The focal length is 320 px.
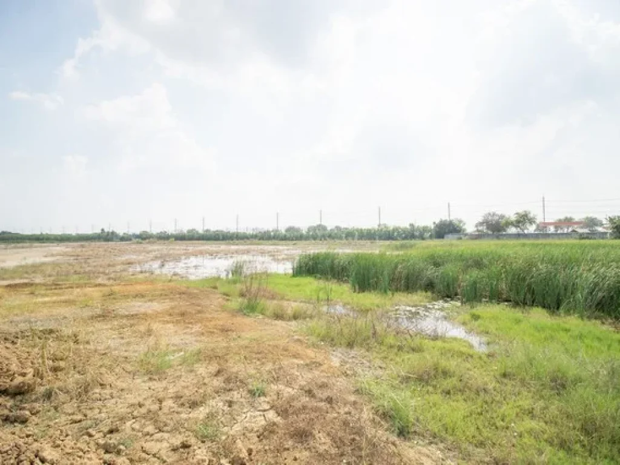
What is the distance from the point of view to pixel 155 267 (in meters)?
24.4

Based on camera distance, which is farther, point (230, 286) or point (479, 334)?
point (230, 286)

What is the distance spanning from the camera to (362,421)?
381 centimetres

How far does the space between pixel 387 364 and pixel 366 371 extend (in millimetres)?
538

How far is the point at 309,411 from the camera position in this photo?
4.00m

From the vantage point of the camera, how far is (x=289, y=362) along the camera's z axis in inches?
220

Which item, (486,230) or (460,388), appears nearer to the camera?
(460,388)

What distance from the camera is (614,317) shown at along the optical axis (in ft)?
30.0

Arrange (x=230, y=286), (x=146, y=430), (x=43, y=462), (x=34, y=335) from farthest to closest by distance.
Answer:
(x=230, y=286) > (x=34, y=335) > (x=146, y=430) > (x=43, y=462)

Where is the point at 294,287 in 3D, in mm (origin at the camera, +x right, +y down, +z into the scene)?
(-706, 2506, 14695)

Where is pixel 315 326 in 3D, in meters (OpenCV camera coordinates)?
(0.14, 2.34, 8.02)

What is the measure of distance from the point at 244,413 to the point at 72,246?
70717 mm

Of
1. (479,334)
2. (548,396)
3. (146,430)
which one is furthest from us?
(479,334)

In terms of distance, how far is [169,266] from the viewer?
25.4 m

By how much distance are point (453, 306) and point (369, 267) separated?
403 cm

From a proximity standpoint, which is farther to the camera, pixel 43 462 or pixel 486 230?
pixel 486 230

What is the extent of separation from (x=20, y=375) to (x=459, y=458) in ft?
20.0

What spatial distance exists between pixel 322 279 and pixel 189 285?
675 centimetres

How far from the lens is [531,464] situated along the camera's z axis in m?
3.25

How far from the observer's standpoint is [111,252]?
4109 centimetres

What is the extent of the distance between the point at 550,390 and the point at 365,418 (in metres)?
2.97

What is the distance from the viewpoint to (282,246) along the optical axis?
185 feet

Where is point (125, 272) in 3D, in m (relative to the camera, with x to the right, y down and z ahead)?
(-12.02, 2.63, 20.95)
